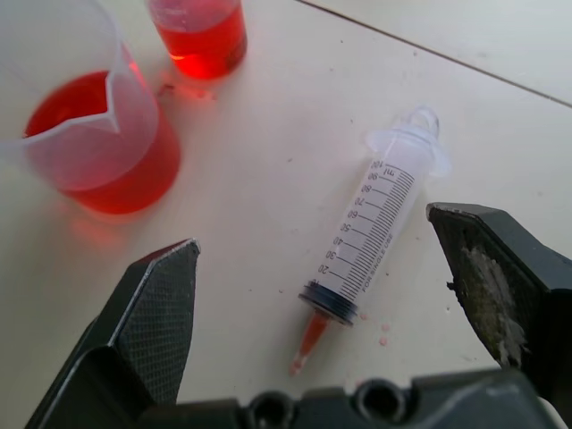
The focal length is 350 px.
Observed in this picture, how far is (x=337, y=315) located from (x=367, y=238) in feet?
0.155

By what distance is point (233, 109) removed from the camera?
26.1 cm

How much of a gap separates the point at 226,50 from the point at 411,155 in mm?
151

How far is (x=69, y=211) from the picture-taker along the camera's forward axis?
0.767 ft

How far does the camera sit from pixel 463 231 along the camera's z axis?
8.0 centimetres

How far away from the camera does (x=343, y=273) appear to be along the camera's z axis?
0.638 ft

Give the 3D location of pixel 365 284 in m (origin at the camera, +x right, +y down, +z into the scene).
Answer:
(0.046, 0.039, 0.197)

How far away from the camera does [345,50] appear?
0.910 ft

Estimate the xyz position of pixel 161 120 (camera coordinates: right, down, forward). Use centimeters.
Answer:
(-7.8, -6.1, 22.9)

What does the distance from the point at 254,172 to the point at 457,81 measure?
0.561 ft

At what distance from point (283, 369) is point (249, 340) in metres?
0.025

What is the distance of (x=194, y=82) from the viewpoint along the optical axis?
26.7 cm

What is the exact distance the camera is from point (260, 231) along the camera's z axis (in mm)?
227

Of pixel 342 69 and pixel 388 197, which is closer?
pixel 388 197

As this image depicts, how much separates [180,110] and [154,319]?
0.717 ft

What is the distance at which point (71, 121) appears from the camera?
161 millimetres

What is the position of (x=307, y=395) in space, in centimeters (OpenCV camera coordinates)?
(0.4, 2.9, 5.7)

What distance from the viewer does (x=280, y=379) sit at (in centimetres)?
19.6

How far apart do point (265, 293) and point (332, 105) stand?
0.470 feet

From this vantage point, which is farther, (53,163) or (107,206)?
(107,206)

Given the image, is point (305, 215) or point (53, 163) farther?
point (305, 215)
